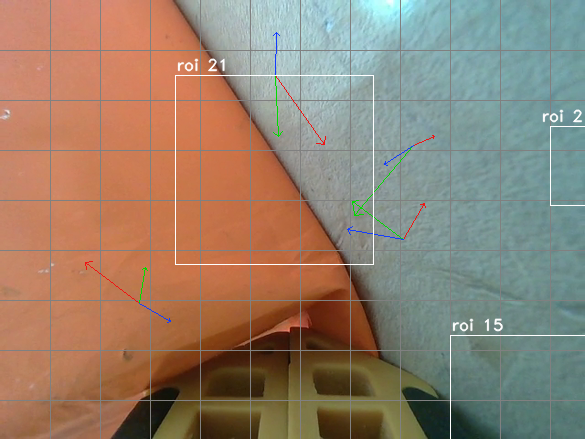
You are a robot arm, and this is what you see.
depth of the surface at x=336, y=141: 6.2 centimeters
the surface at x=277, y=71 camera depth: 7.1 centimeters
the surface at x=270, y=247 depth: 7.1 centimeters
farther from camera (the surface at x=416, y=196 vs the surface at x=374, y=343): The surface at x=374, y=343
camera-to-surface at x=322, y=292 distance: 6.7 centimeters
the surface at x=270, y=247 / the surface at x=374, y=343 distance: 2.9 centimeters
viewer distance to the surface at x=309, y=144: 7.0 centimeters
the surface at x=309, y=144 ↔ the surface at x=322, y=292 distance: 2.8 centimeters
